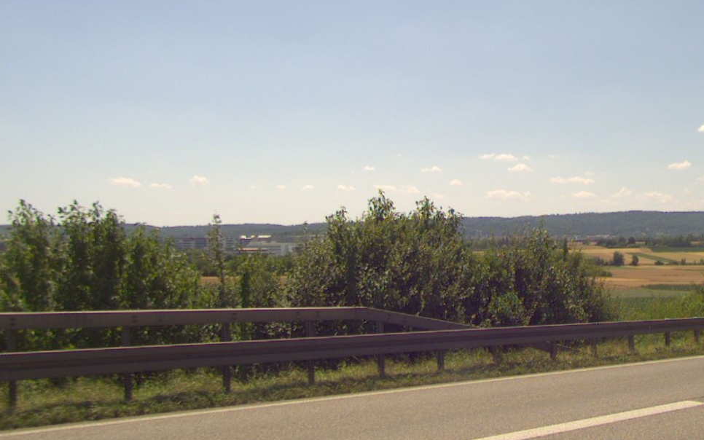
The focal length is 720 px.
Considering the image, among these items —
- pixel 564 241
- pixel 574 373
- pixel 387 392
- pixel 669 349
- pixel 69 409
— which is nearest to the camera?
pixel 69 409

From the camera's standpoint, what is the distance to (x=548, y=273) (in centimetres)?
1798

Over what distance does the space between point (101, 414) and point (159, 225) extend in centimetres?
580

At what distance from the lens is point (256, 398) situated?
969 cm

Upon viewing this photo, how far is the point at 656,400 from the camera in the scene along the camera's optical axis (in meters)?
9.01

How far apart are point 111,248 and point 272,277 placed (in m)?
4.43

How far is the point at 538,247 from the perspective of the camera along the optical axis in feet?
62.0

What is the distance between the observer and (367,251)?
52.5 ft

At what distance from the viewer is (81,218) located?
43.2ft

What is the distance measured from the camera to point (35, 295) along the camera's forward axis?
12.9m

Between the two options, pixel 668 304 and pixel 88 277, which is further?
pixel 668 304

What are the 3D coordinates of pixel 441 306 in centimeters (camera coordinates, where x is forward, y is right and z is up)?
(1610, 202, -186)

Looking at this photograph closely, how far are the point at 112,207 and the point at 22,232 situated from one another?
149cm

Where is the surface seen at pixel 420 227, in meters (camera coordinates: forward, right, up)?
(17.76, 1.72, -0.17)

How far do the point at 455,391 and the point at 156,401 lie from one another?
394 cm

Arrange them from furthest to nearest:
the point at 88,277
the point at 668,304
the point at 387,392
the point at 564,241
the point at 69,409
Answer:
the point at 668,304 > the point at 564,241 > the point at 88,277 > the point at 387,392 > the point at 69,409

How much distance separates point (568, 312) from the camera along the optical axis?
59.4 feet

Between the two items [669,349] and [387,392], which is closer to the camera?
[387,392]

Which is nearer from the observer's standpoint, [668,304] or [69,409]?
[69,409]

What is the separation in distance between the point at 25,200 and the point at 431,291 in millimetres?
7720

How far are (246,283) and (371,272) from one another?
2577 millimetres

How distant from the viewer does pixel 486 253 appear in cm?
1993

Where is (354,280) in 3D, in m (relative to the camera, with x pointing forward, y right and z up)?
(15.89, 0.08, -1.27)
